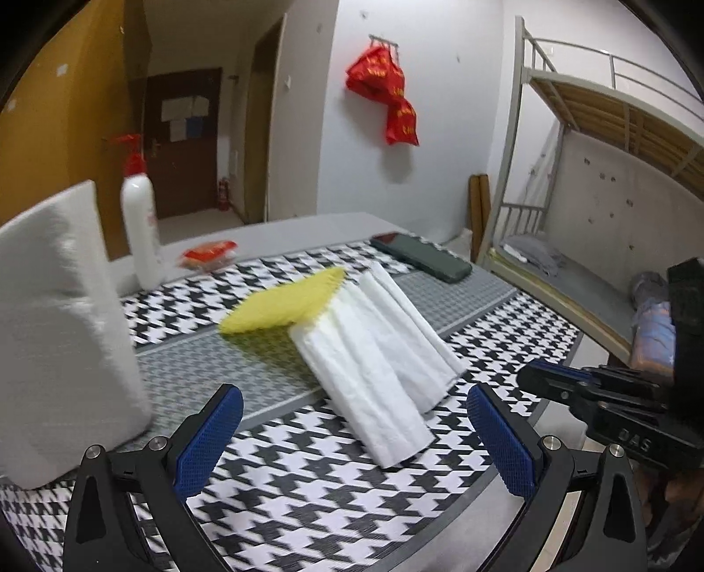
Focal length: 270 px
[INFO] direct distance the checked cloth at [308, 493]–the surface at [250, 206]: 113.6 inches.
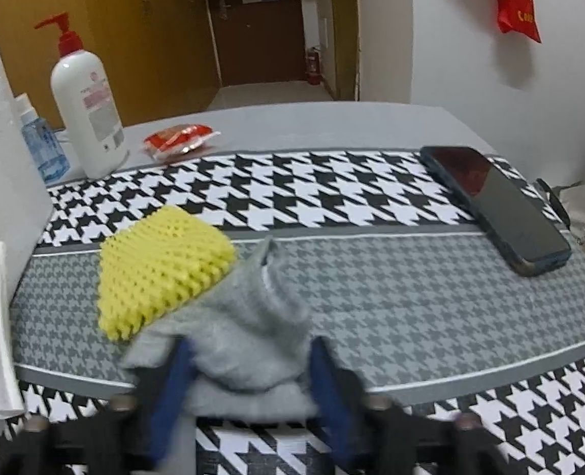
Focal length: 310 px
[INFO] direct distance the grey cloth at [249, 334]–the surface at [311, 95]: 127.2 inches.
